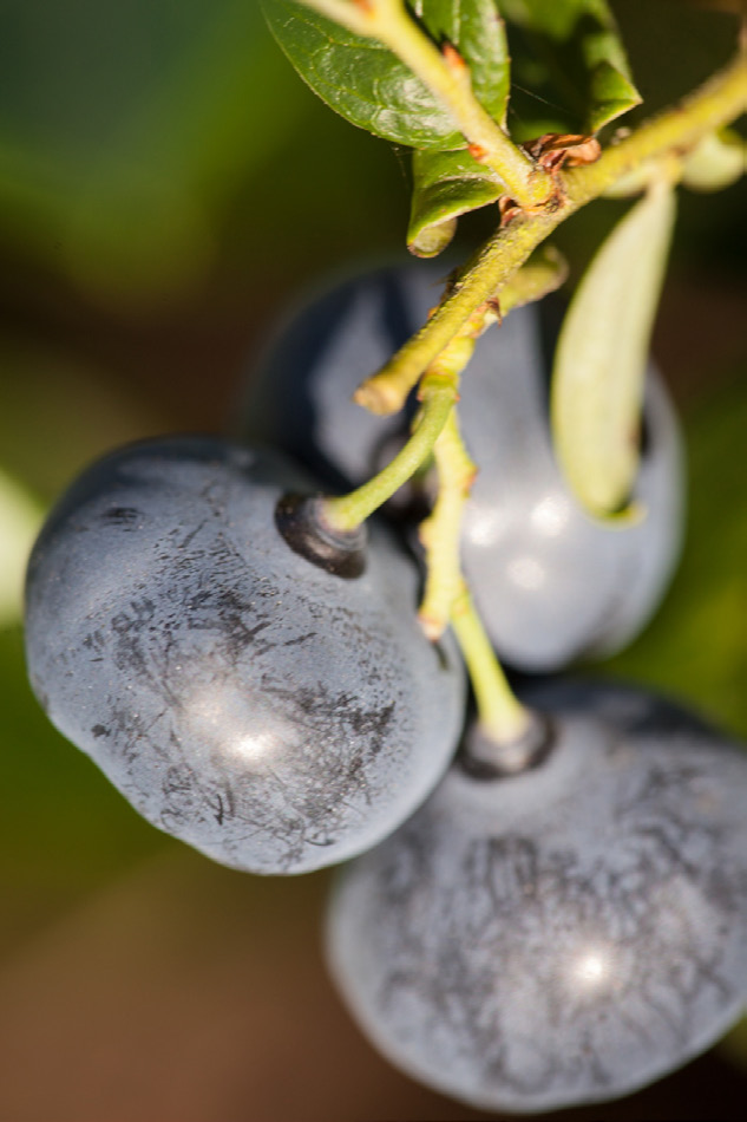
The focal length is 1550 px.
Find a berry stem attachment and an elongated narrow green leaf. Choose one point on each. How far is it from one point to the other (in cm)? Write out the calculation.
Berry stem attachment: pixel (421, 436), depth ≈ 4.3 cm
Elongated narrow green leaf: pixel (610, 356), depth ≈ 5.1 cm
Offset in the image plane ≈ 0.7 cm
Depth offset = 5.1 - 4.3 = 0.8 cm
Straight-line distance = √(offset in the image plane² + depth offset²) = √(0.7² + 0.8²) = 1.1 cm
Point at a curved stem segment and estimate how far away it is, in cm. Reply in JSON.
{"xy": [446, 530], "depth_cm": 4.7}
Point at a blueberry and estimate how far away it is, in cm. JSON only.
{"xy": [508, 439], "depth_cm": 5.3}
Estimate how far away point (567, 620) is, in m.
0.056
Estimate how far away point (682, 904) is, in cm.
5.2
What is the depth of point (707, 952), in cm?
5.2
